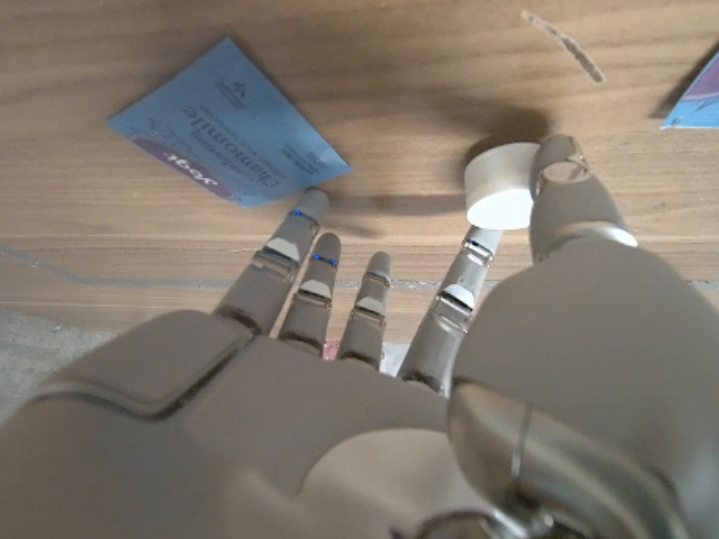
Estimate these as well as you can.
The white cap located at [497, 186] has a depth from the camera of 12.8 cm.
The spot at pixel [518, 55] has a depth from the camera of 10.3 cm.
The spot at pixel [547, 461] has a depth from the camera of 4.0 cm.
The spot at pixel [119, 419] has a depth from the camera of 5.3 cm.
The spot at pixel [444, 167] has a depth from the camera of 15.2 cm.
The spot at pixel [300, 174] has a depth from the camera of 16.2 cm.
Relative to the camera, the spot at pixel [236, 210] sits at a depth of 20.2 cm.
